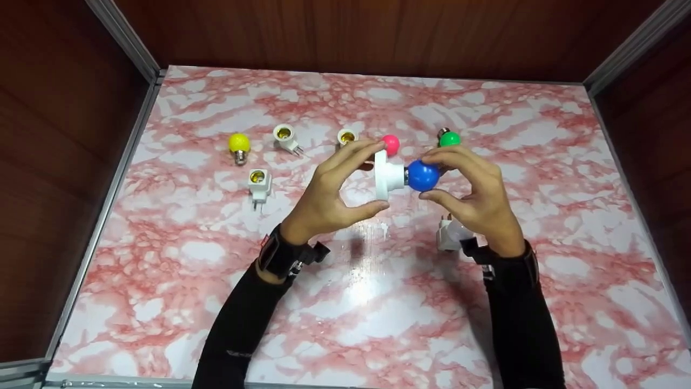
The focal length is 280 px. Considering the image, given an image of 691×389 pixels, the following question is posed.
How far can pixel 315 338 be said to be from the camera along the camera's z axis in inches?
19.70

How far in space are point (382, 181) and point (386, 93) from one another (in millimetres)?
443

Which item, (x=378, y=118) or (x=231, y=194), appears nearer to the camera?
(x=231, y=194)

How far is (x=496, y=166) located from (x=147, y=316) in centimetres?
61.6

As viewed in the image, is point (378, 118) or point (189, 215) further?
point (378, 118)

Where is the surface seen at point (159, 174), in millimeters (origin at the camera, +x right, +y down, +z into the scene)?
(-396, -48, 622)

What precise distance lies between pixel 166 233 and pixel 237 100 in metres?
0.353

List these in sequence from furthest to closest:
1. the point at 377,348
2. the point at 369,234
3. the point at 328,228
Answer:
the point at 369,234 > the point at 377,348 > the point at 328,228

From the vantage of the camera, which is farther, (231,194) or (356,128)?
(356,128)

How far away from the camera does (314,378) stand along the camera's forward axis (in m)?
0.476

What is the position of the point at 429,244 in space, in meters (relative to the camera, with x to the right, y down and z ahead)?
(0.180, 0.095, 0.569)

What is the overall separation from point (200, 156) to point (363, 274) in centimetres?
44.3

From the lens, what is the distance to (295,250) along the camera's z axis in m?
0.386

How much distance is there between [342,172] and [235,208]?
0.328 meters

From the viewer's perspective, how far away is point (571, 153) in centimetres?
66.5

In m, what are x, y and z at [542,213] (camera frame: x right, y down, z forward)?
(0.430, 0.036, 0.603)

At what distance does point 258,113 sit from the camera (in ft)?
2.279

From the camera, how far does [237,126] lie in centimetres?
67.4

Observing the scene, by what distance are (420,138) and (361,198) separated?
212 millimetres

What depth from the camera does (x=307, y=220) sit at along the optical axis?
37.5cm

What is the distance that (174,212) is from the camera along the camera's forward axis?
0.587 meters

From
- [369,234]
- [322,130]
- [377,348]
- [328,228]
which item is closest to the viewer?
[328,228]

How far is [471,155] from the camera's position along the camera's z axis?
360 millimetres
